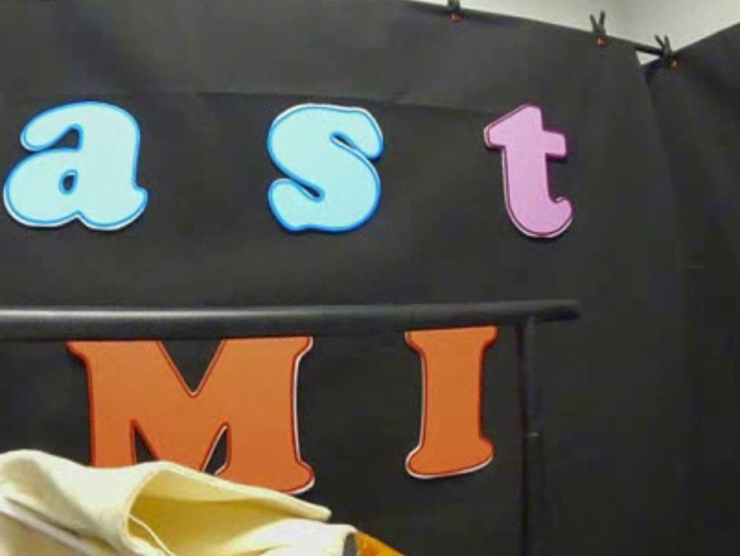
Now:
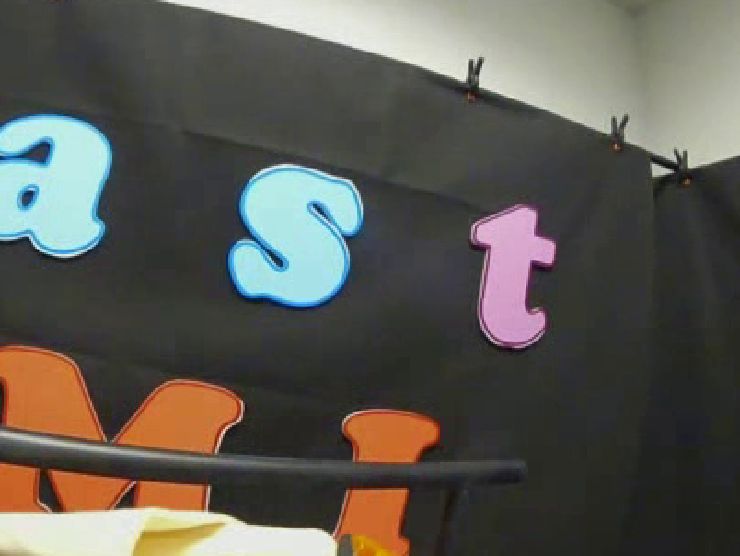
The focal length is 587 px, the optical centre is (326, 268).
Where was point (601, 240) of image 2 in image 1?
[606, 126]
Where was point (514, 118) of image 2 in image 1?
[500, 30]
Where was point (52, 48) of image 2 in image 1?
[56, 44]
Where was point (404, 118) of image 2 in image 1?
[400, 46]
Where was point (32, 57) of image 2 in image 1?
[39, 56]
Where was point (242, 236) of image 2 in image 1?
[276, 177]
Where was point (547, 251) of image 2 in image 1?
[558, 143]
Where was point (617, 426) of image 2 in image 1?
[662, 300]
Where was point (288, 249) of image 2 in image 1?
[321, 180]
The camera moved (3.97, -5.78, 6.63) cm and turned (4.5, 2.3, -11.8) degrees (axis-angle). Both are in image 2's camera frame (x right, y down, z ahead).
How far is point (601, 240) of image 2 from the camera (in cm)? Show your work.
Match in image 1: (606, 126)
Lens distortion: too large to triangulate
Depth by eye ≈ 112.6 cm
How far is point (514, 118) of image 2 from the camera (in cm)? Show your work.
Match in image 1: (500, 30)
Lens distortion: too large to triangulate
Depth by eye ≈ 115.2 cm
